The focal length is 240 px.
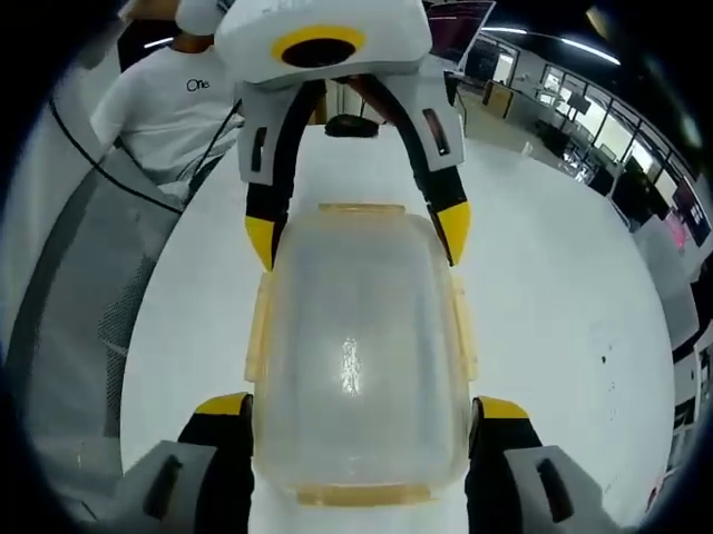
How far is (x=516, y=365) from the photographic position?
17.5 cm

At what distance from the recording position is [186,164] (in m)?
0.484

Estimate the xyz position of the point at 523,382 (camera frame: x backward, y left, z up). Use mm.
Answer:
(-166, -155, -94)

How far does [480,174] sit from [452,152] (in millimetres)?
303

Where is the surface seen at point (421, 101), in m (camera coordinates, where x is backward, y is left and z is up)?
(-0.090, -0.032, 0.092)

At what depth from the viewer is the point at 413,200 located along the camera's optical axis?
281 mm

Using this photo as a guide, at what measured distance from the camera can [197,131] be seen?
472 millimetres

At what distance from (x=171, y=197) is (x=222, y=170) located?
0.103 metres

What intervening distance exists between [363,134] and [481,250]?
0.998 ft

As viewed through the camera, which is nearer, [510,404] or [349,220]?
[510,404]

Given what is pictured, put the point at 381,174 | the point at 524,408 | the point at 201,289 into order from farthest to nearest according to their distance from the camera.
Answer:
the point at 381,174
the point at 201,289
the point at 524,408

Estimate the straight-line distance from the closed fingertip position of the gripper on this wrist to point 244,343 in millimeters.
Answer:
123

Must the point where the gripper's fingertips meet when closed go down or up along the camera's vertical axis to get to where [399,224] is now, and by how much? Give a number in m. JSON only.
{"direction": "up", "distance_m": 0.104}

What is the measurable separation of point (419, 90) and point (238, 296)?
0.218 m

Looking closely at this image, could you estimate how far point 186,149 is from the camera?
1.546ft

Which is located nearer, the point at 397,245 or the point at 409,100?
the point at 409,100

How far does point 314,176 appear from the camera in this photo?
304 mm

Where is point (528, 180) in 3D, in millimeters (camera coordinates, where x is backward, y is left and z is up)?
(-350, -344, 205)

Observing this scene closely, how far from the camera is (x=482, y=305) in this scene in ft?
0.681

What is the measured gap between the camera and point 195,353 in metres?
0.174

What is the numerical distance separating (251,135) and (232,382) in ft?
0.606

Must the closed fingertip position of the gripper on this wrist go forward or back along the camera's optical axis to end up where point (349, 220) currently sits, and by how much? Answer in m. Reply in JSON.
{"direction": "forward", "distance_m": 0.065}

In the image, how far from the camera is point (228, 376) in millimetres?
167

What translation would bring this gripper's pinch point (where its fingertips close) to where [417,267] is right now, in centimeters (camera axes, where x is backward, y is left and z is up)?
(-5.7, -3.6, 6.7)

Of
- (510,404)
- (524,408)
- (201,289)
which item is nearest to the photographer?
(510,404)

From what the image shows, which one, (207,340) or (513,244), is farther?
(513,244)

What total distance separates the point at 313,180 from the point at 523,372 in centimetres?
33.9
